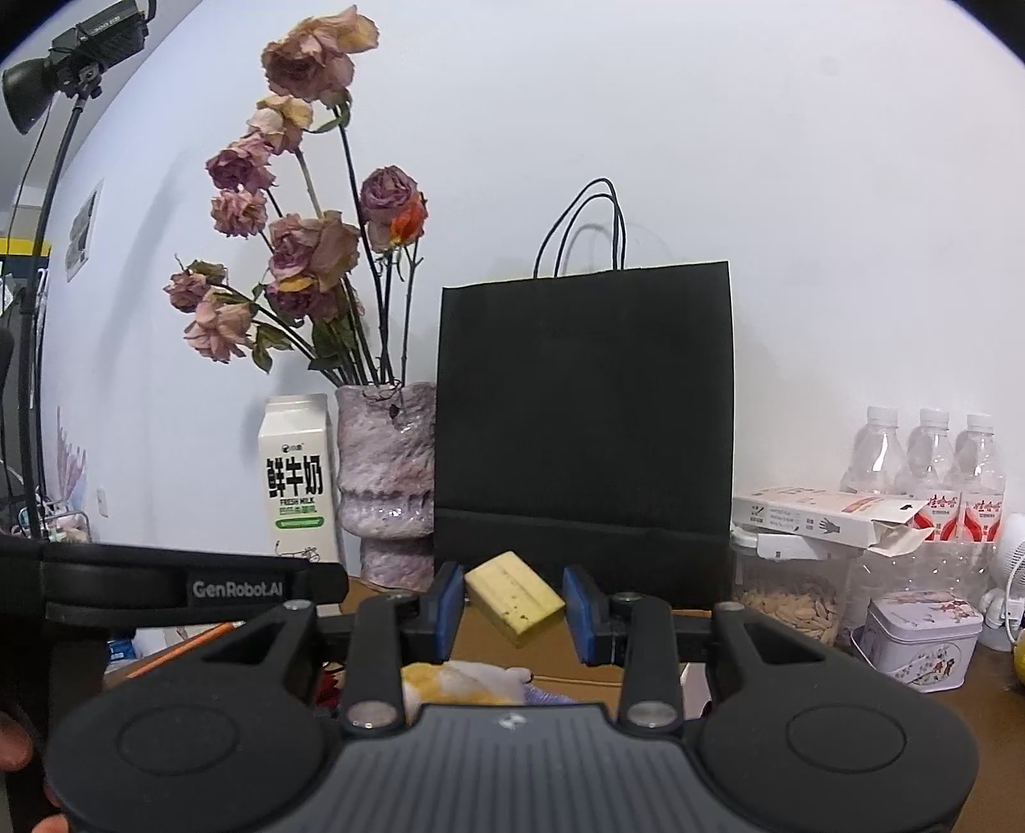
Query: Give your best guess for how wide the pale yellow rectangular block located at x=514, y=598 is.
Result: Approx. 20 millimetres
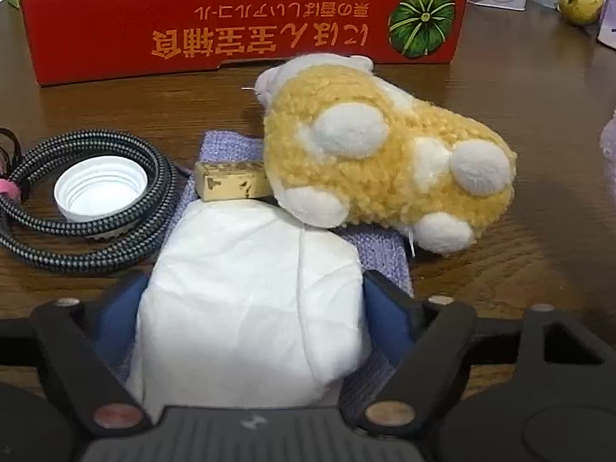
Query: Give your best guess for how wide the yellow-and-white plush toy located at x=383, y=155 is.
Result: Approx. 52 millimetres
